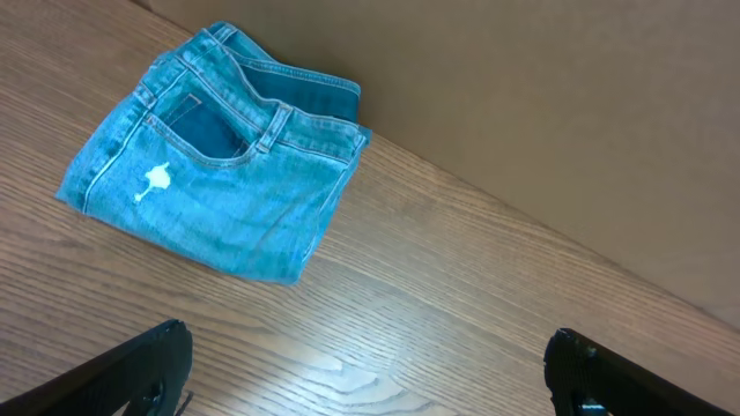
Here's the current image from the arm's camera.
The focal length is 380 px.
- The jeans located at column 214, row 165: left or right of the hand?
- Left.
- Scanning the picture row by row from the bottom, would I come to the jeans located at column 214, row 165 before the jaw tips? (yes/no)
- No.
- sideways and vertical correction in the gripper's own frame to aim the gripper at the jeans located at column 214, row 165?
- Left: 14.3 centimetres, then down: 4.3 centimetres.
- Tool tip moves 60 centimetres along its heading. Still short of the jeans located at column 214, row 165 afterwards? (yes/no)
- No.
